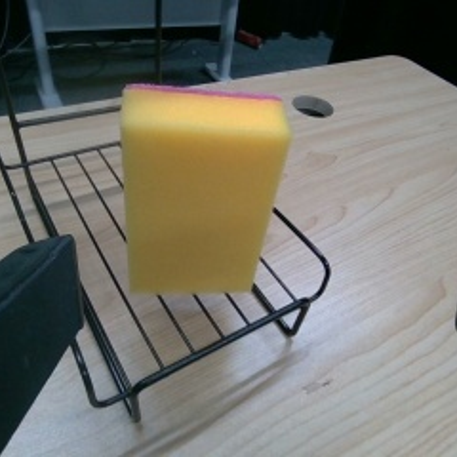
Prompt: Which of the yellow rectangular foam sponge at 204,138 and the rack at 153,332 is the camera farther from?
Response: rack

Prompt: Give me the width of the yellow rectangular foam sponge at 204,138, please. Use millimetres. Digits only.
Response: 66

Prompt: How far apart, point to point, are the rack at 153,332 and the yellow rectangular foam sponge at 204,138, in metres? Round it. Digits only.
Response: 0.14

